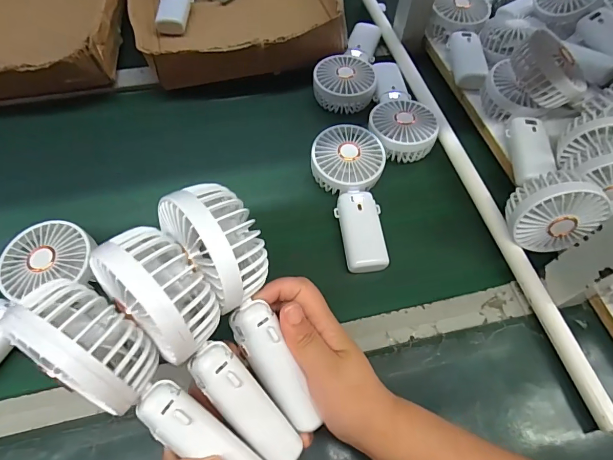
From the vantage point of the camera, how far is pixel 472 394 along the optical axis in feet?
1.198

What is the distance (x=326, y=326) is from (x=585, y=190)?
28.0 centimetres

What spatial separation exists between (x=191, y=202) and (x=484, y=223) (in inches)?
13.62

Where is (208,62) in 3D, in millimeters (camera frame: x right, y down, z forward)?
(-134, -229, 534)

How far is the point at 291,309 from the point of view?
26.6cm

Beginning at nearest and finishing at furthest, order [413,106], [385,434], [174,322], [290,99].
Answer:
1. [174,322]
2. [385,434]
3. [413,106]
4. [290,99]

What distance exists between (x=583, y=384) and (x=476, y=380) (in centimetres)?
9.4

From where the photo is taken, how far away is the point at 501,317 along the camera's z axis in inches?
15.90

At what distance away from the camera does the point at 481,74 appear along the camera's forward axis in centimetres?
52.1

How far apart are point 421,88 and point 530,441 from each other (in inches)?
17.14

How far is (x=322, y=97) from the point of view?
54.2cm

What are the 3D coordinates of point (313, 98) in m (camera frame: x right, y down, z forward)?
(0.010, -0.190, 0.564)

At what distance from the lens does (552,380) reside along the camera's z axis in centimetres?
37.2

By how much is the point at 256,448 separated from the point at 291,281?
0.110 meters

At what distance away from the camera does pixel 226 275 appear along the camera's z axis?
23.9 cm

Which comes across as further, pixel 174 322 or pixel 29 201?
pixel 29 201

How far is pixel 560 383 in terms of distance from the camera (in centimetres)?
36.9

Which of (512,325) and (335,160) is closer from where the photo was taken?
(512,325)

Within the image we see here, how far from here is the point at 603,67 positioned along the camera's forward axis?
0.486 m

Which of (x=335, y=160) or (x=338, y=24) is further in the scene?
(x=338, y=24)

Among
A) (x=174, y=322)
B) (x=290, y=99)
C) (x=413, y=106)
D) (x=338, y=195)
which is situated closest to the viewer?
(x=174, y=322)

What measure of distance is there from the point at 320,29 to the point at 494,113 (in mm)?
258

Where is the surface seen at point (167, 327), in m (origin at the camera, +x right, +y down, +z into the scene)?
(-0.077, 0.054, 0.217)
